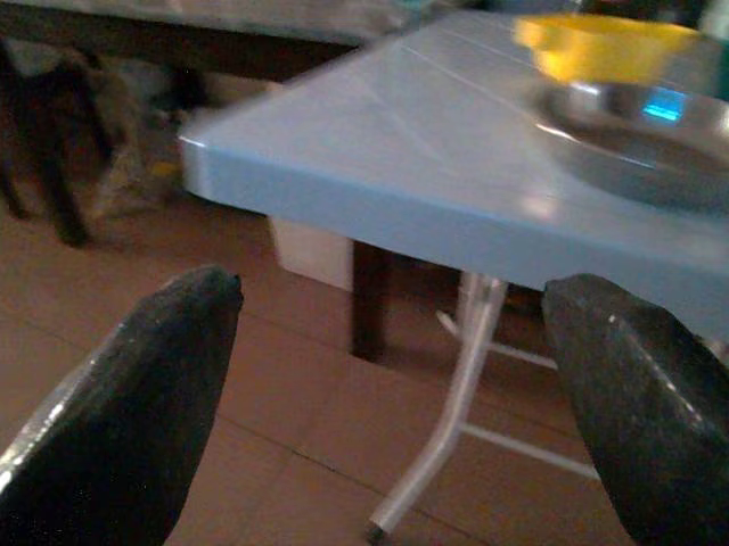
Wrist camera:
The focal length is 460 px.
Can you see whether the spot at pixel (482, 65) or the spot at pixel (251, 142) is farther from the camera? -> The spot at pixel (482, 65).
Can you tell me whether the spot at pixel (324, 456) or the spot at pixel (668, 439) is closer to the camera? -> The spot at pixel (668, 439).
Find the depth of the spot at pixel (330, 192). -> About 270 millimeters.
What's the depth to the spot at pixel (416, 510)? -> About 804 millimeters.
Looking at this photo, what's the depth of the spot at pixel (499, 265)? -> About 247 millimeters.
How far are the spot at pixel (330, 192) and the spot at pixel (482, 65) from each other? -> About 335 millimeters.
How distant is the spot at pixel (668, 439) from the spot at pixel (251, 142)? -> About 277 millimeters.
